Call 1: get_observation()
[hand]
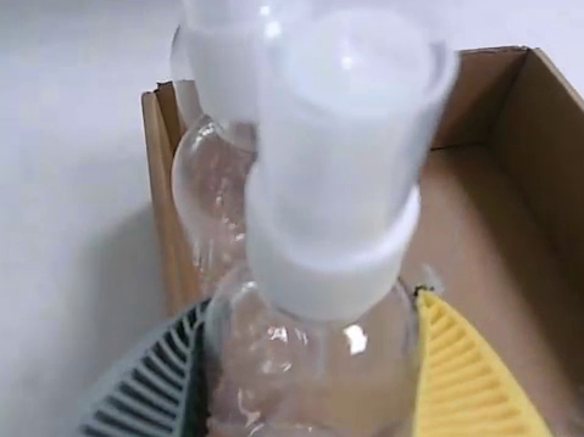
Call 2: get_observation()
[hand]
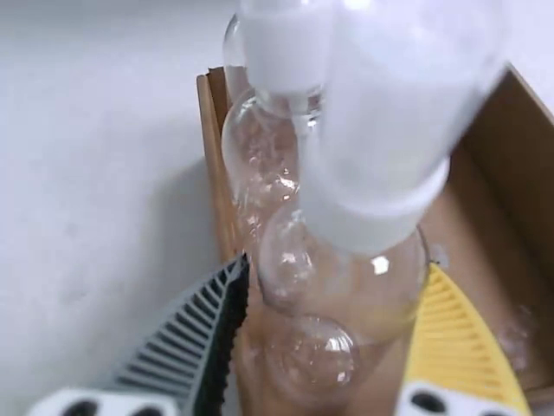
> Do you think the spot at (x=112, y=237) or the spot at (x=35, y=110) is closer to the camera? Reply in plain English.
The spot at (x=112, y=237) is nearer.
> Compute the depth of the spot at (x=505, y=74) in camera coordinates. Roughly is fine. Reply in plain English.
19 cm or so.
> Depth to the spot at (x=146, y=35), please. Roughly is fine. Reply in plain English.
Looks like 32 cm.
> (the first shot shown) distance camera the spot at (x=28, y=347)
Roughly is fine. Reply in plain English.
I'd say 20 cm.
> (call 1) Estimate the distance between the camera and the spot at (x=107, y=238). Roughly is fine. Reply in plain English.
It's about 23 cm away.
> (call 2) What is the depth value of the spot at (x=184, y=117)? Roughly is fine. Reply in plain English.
Somewhere near 26 cm.
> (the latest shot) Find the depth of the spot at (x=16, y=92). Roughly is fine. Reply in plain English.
I'd say 27 cm.
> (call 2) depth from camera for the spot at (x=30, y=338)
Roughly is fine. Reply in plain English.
That's 17 cm.
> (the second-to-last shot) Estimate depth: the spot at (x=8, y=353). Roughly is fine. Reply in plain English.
Roughly 19 cm from the viewpoint.
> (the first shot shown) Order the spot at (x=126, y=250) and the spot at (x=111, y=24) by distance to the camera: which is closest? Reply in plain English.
The closer one is the spot at (x=126, y=250).
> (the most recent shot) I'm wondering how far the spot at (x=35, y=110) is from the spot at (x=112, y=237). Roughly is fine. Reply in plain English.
Just about 12 cm.
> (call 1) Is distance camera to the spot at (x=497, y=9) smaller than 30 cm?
No.
